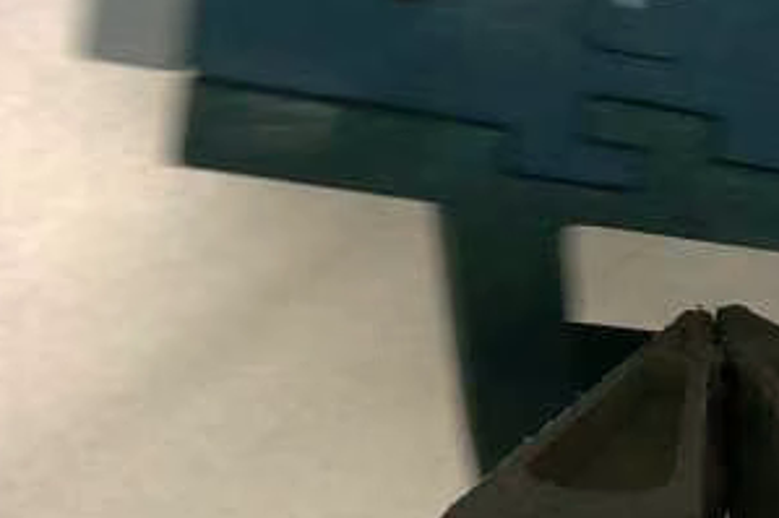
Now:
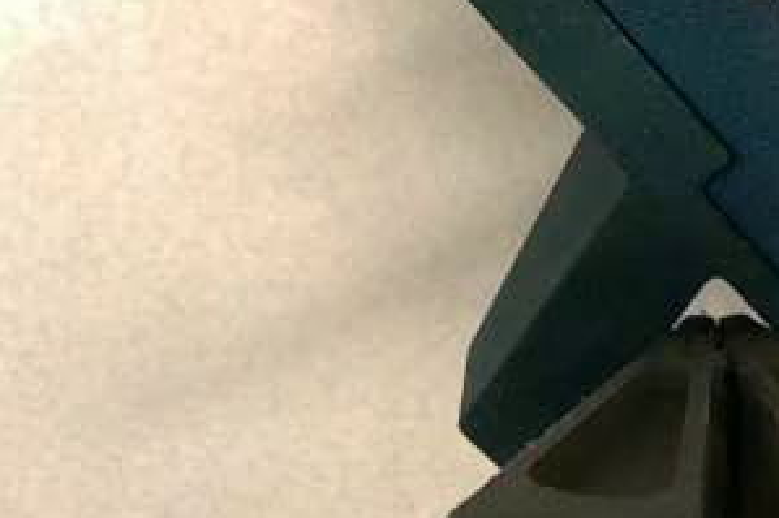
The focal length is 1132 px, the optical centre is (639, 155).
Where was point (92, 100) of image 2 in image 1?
out of view
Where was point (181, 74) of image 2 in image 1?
out of view
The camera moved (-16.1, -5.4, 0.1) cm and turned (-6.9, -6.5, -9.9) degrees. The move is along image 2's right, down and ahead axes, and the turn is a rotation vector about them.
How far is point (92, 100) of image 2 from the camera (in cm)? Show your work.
Same point in image 1: out of view, so can't triangulate
Depth by eye ~ 17.8 cm
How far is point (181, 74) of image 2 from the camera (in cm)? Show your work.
Same point in image 1: out of view, so can't triangulate
Depth by eye ~ 17.7 cm
